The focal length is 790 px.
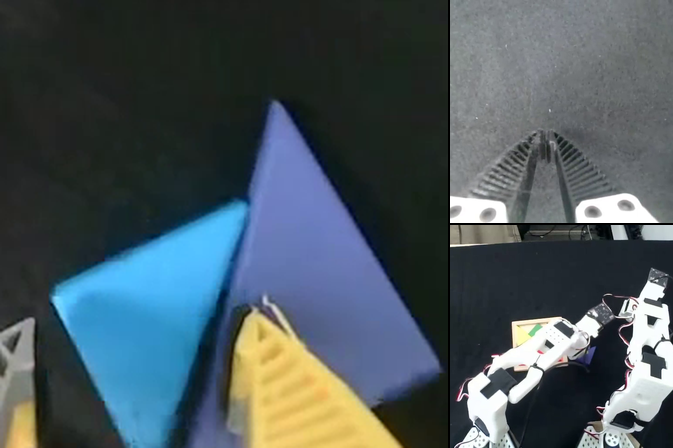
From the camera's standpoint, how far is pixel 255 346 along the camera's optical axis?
114 millimetres

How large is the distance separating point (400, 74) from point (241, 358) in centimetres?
5.1

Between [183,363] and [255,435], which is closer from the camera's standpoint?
[255,435]

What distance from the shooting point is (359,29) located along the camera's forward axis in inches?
5.00

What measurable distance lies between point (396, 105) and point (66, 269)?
58mm

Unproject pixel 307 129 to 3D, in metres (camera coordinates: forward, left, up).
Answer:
(0.128, -0.013, 0.015)

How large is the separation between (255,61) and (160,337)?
45 millimetres

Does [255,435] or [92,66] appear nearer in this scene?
[255,435]

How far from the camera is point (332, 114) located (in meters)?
0.128

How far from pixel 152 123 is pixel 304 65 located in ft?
0.082

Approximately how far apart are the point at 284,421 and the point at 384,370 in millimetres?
30

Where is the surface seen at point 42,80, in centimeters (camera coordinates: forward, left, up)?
(12.5, 2.9, 2.3)

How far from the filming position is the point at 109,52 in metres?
0.125

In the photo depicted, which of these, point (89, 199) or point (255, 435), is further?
point (89, 199)

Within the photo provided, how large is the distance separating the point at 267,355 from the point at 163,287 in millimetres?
20

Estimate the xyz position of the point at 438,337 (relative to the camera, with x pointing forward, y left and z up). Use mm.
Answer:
(134, -33, -18)

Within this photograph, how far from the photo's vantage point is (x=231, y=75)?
4.99 inches

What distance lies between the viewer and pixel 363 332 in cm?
12.6

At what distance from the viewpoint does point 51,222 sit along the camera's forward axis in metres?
0.127

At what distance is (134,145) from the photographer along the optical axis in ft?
0.416

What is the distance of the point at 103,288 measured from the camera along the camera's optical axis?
0.121 m
